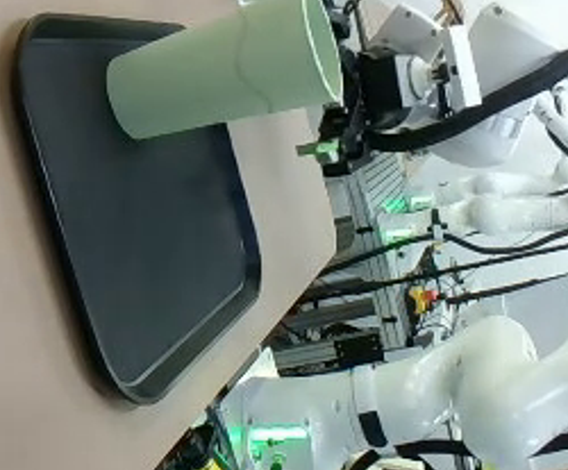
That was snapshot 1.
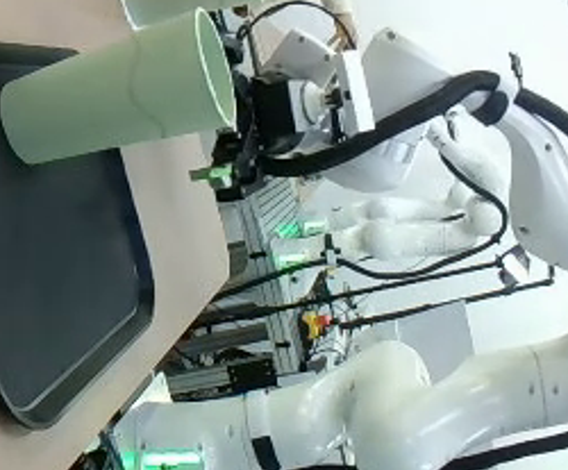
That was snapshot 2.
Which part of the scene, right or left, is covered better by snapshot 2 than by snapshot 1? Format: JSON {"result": "right"}
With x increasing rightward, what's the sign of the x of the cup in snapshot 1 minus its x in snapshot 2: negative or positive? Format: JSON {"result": "positive"}
